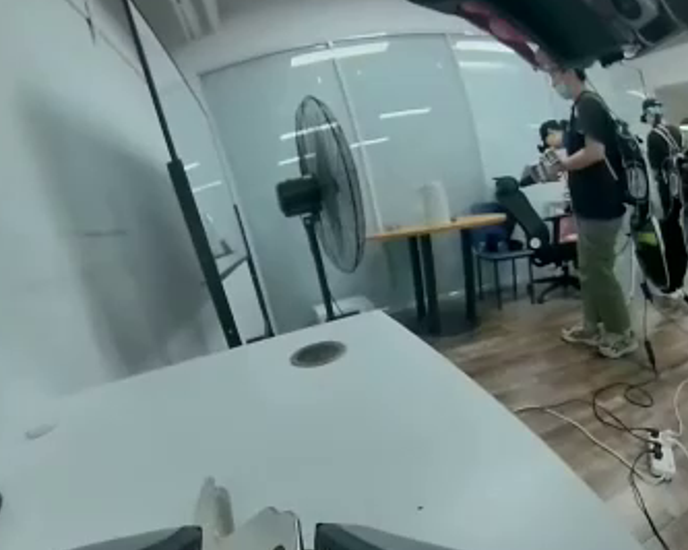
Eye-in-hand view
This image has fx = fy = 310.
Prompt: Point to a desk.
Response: (432,437)

